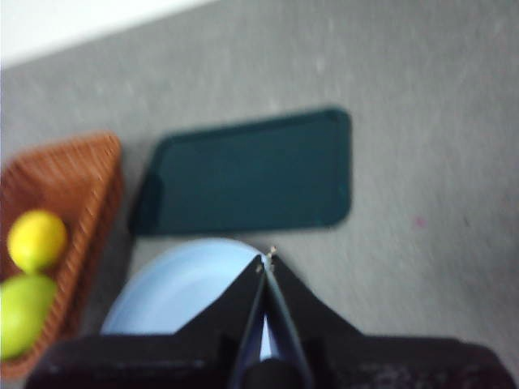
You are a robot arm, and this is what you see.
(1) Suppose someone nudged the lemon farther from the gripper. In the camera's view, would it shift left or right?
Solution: left
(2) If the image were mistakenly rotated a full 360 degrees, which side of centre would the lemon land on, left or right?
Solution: left
